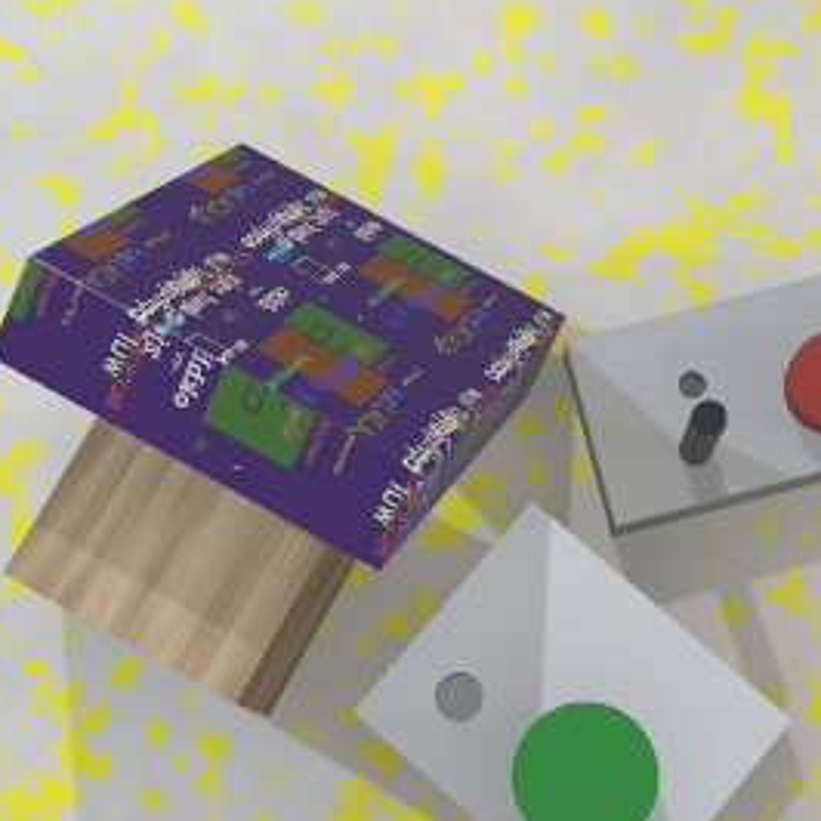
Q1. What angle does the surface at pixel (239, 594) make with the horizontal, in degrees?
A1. 0

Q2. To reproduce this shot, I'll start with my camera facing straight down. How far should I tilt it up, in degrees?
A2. 10

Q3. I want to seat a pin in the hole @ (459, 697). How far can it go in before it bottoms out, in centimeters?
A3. 1.3

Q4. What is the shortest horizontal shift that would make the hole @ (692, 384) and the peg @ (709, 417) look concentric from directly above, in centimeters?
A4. 1.9

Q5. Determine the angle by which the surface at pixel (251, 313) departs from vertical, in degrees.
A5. 32

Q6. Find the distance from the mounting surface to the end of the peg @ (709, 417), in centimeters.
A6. 5.5

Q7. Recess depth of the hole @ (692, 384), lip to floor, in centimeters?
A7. 1.1

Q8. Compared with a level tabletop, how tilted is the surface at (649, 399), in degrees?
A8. 0

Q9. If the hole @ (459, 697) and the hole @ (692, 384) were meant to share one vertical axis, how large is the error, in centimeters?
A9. 11.3

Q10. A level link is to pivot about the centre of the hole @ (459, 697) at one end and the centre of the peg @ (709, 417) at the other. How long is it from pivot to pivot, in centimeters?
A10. 9.8

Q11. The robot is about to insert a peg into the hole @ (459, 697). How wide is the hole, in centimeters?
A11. 1.4

